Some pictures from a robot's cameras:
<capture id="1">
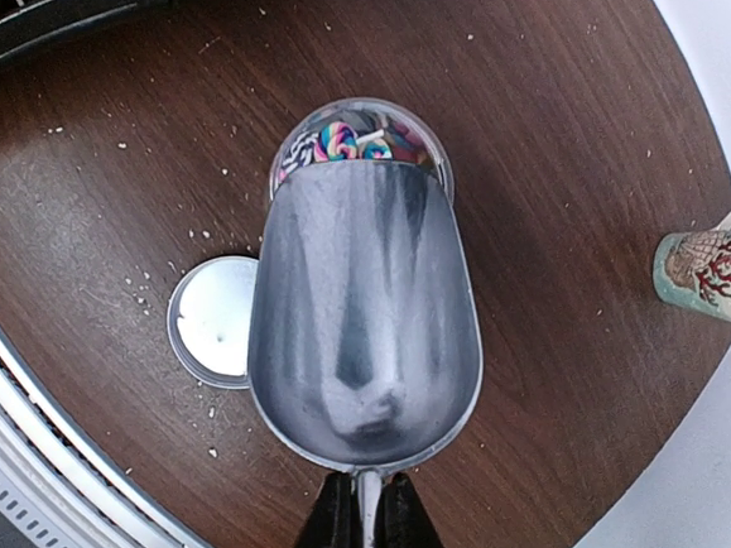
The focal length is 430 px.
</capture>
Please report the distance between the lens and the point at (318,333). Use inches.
4.3

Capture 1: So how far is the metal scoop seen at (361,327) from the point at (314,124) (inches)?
4.1

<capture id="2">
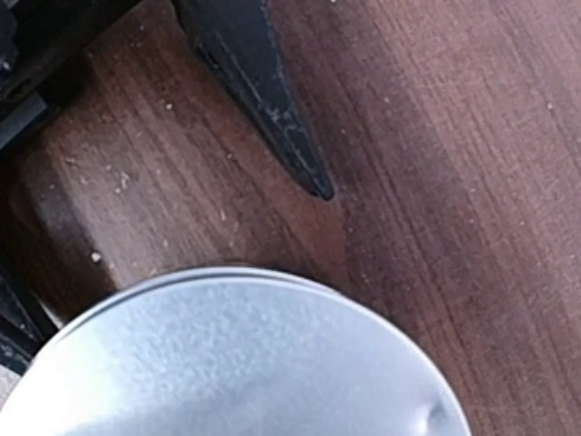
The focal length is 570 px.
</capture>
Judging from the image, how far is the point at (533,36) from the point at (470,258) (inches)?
3.6

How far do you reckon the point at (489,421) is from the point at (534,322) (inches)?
1.6

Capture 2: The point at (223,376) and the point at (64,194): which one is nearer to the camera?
point at (223,376)

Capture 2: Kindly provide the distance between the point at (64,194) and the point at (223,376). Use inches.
5.0

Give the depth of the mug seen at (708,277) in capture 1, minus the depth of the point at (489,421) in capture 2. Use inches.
4.2

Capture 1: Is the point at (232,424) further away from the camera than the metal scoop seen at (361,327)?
yes

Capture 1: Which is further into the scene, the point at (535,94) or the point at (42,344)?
point at (535,94)

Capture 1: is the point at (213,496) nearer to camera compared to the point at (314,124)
no

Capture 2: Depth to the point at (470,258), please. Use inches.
7.8

